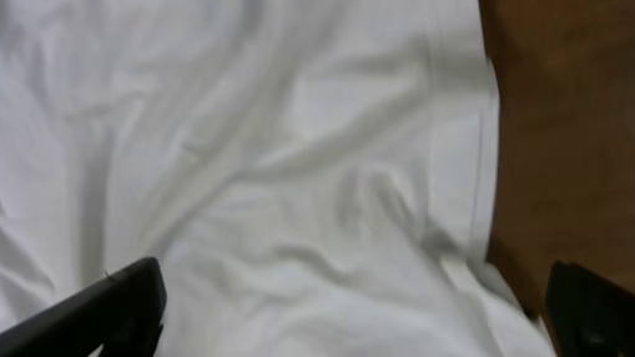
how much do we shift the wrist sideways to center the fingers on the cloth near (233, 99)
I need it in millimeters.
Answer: 80 millimetres to the left
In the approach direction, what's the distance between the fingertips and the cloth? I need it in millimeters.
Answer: about 159 millimetres
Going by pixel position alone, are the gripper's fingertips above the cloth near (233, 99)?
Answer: no
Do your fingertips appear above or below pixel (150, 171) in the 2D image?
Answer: below
